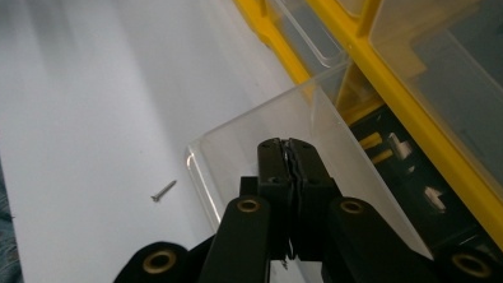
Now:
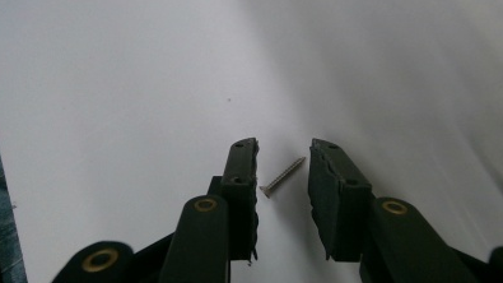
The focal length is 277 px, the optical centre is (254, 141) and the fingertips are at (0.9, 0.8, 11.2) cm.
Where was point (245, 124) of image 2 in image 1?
[149, 165]
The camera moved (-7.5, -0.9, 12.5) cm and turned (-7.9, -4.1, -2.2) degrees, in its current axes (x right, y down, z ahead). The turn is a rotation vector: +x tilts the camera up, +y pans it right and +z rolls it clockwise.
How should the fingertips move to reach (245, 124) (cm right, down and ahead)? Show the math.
Same point in image 1: (149, 165)
Lens distortion: small
Corrected for the turn = (149, 165) rotated by (7.9, 4.1, 2.2) degrees = (171, 123)
Parallax in x = 171 − 245 = -74 px
Pixels from centre = 171 − 254 = -83 px
Depth = (focal length × move right − pixels from centre × move ahead) ÷ parallax = (277 × (-7.5) − (-83) × 12.5) ÷ (-74) = (-2077.5 − (-1037.5)) ÷ (-74) = -1040 ÷ (-74) = 14.1 cm
Right of the camera = (x − centre x) × depth ÷ focal length = (245 − 254) × 14.1 ÷ 277 = -0.5 cm
Down from the camera = (y − centre y) × depth ÷ focal length = (124 − 141) × 14.1 ÷ 277 = -0.9 cm
From the fingertips = (right, down, depth) − fingertips = (-0.5, -0.9, 14.1) − (0.9, 0.8, 11.2) = (-1.4, -1.7, 2.9) cm
Would the fingertips close on that exact spot? no
